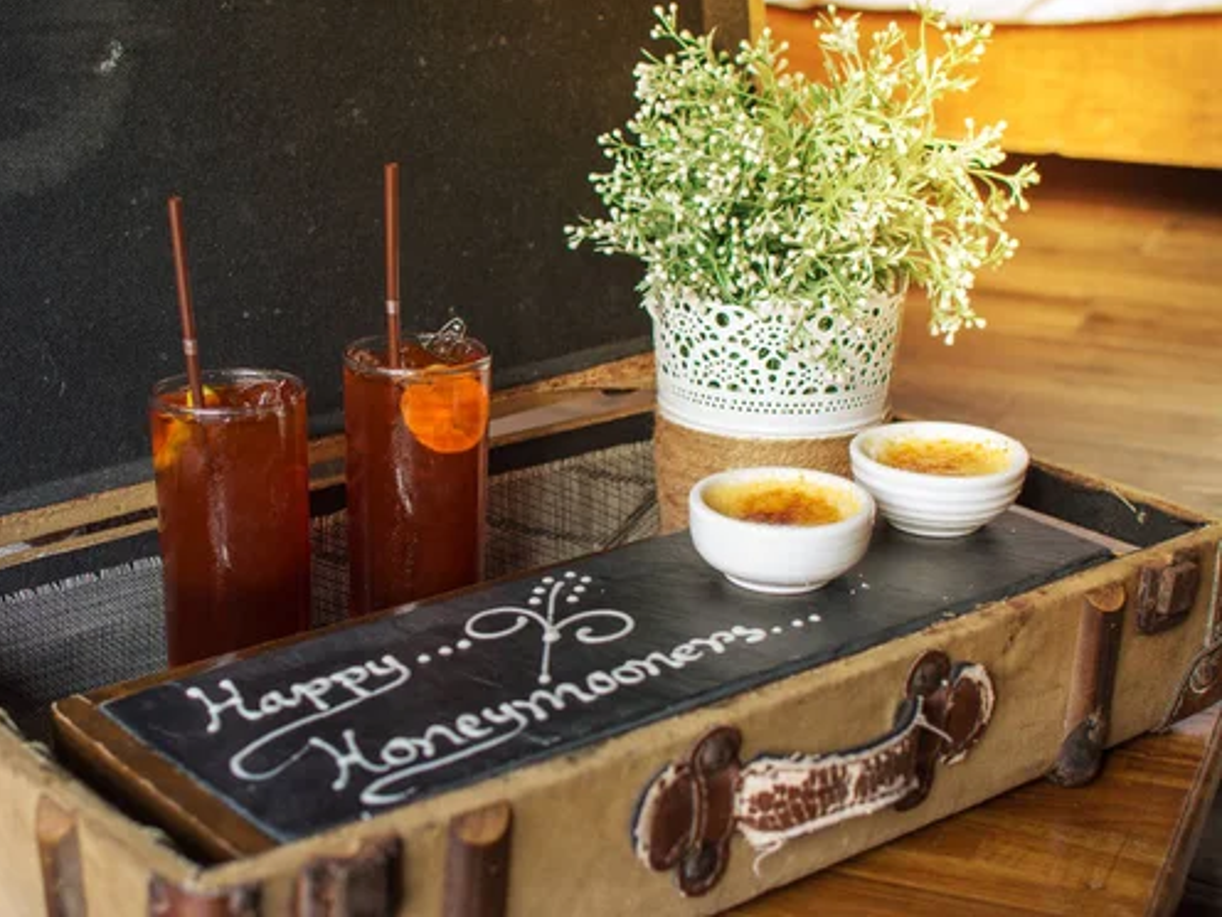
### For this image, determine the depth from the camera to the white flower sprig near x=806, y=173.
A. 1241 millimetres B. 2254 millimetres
A. 1241 millimetres

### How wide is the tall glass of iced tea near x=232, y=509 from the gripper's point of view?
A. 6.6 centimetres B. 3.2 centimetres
A. 6.6 centimetres

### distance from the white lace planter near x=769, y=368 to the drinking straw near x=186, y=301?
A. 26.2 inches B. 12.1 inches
B. 12.1 inches

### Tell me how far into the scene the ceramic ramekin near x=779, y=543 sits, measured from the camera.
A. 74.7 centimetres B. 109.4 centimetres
B. 109.4 centimetres

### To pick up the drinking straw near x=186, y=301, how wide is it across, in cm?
0.6 centimetres

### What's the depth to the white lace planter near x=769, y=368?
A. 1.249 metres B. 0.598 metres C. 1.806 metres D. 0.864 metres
A. 1.249 metres

